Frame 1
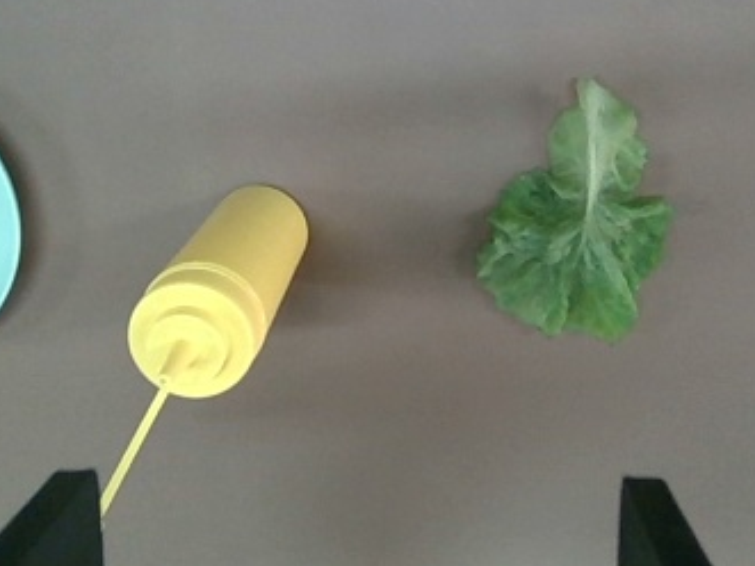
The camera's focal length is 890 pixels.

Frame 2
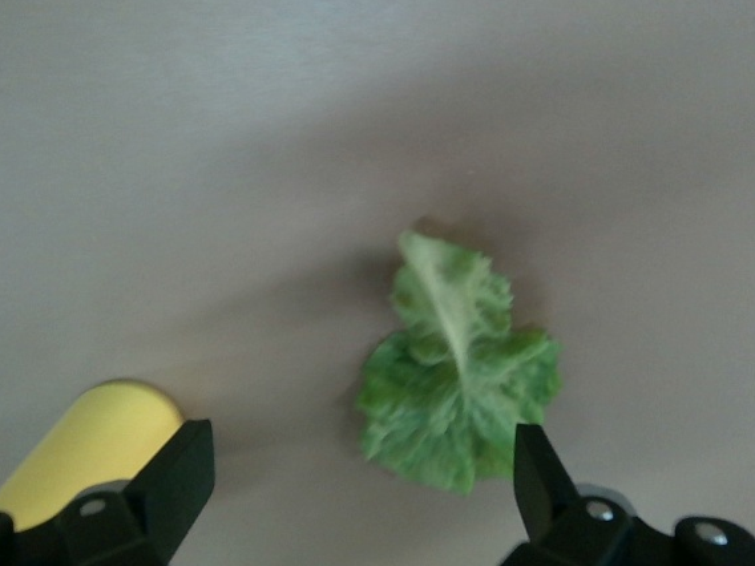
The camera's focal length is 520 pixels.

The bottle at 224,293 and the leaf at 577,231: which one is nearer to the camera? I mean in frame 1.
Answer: the bottle
